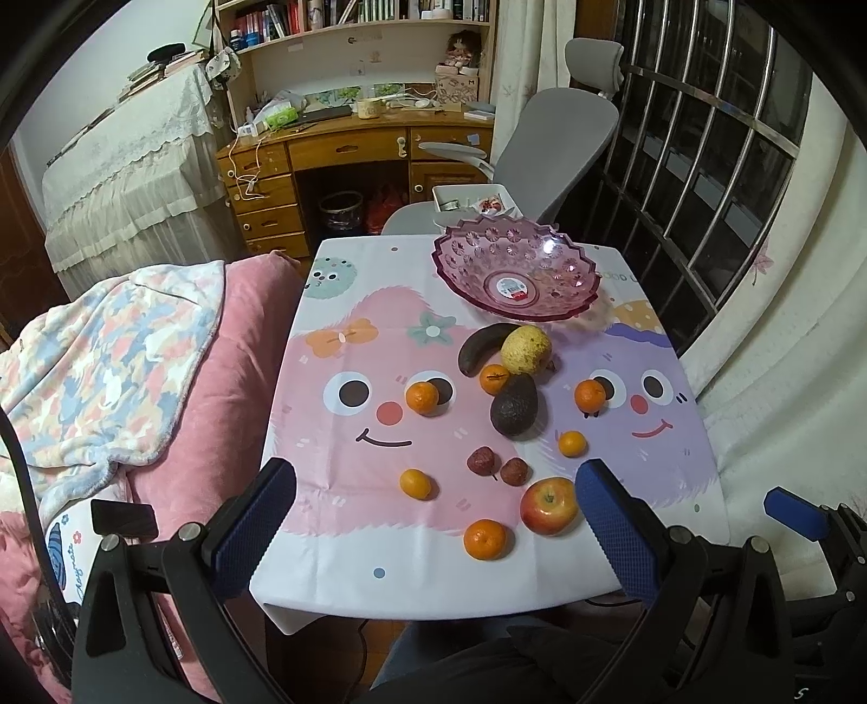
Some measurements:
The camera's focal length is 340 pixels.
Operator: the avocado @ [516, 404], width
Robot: approx. 5.5 cm
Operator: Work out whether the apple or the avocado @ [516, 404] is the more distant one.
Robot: the avocado
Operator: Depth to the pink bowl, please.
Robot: approx. 58.5 cm
